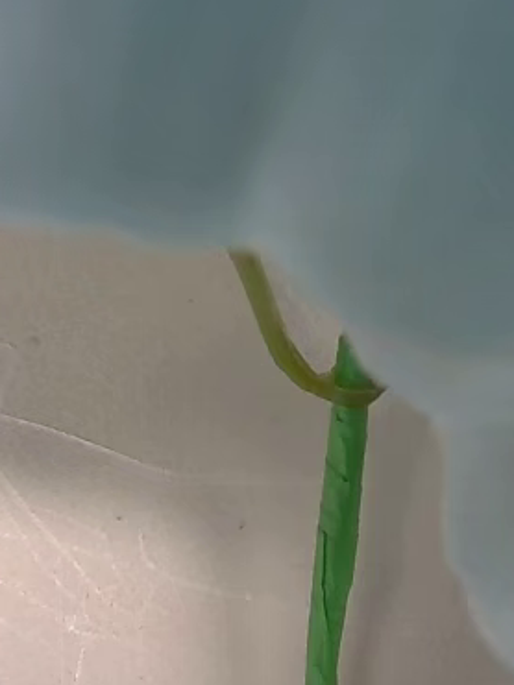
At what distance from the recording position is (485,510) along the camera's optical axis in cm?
8.8

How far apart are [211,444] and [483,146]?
0.05 m

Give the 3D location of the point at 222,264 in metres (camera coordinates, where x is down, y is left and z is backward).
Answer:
(-0.009, 0.004, -0.093)

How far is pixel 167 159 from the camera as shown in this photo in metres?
0.09

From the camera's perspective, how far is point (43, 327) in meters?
0.10

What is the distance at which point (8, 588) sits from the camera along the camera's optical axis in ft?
0.34

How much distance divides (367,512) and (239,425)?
20 millimetres

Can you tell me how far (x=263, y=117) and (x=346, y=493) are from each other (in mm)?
47

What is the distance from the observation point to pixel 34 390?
10.0 cm

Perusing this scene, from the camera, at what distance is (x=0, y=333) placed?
0.10m

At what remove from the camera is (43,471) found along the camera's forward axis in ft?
0.33

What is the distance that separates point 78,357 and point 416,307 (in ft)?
0.15

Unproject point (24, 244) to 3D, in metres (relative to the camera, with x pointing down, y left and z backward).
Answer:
(-0.012, 0.029, -0.098)

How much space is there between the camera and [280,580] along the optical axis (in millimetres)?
96

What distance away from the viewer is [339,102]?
0.08 metres

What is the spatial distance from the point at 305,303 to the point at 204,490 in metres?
0.03

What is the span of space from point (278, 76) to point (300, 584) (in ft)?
0.21

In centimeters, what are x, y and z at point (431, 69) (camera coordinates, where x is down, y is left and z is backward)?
(-3.0, -1.9, -8.2)
